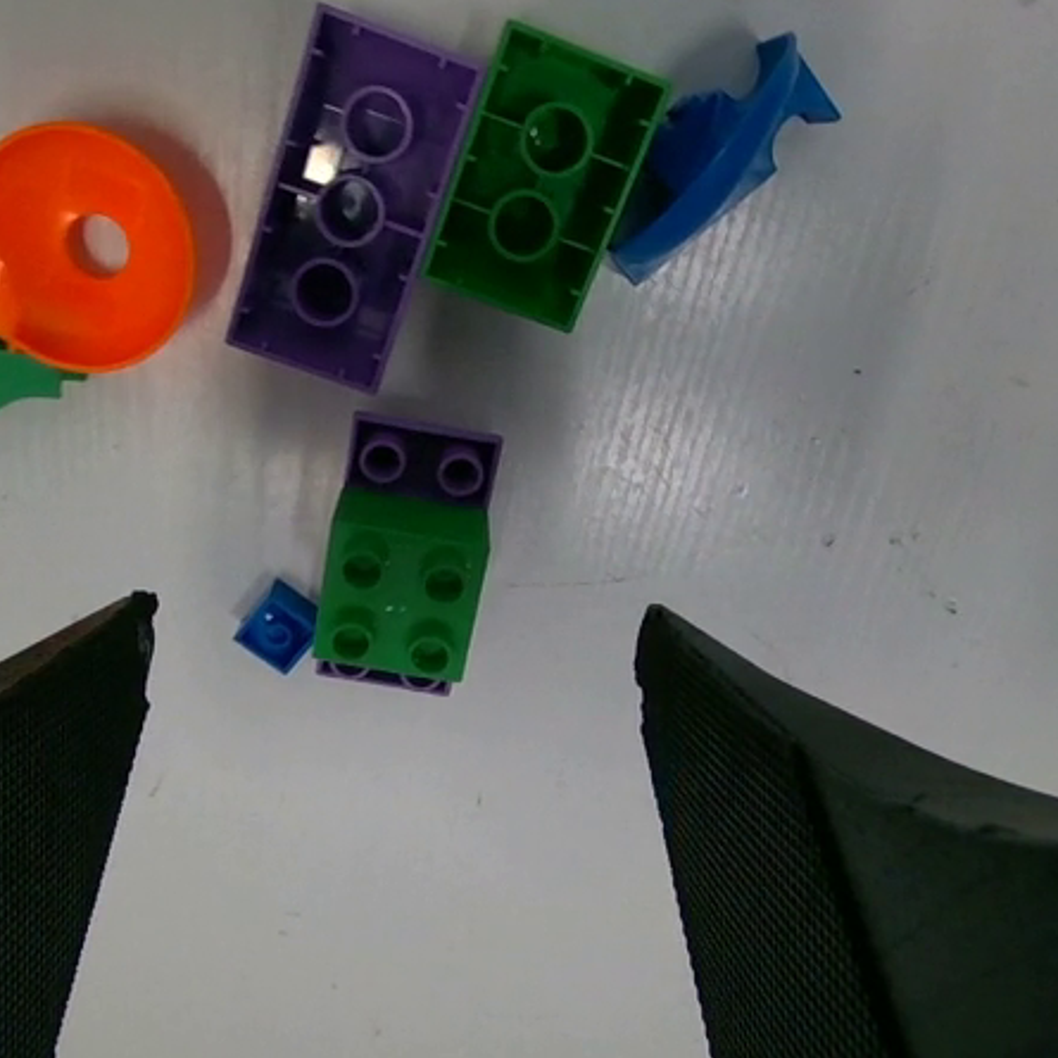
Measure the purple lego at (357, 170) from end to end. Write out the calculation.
Real size: about 6.3 cm
Opposite edges: (293, 364), (402, 37)
Size in pixels = sqrt((402 - 293)^2 + (364 - 37)^2) = 345 px
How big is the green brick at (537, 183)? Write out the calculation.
Real size: about 4.6 cm
Opposite edges: (490, 301), (591, 52)
Size in pixels = sqrt((591 - 490)^2 + (301 - 52)^2) = 269 px
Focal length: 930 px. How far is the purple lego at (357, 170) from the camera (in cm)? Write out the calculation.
Distance = focal length * real size / size in pixels = 930 * 6.3 / 345 = 17.0 cm
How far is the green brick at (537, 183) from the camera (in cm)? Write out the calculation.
Distance = focal length * real size / size in pixels = 930 * 4.6 / 269 = 15.9 cm
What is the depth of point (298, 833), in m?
0.255
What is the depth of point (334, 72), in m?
0.168
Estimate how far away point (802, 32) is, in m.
0.178
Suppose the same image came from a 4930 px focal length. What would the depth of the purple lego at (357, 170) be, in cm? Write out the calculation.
Distance = focal length * real size / size in pixels = 4930 * 6.3 / 345 = 90.0 cm
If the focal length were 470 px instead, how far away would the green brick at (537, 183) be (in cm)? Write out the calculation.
Distance = focal length * real size / size in pixels = 470 * 4.6 / 269 = 8.0 cm
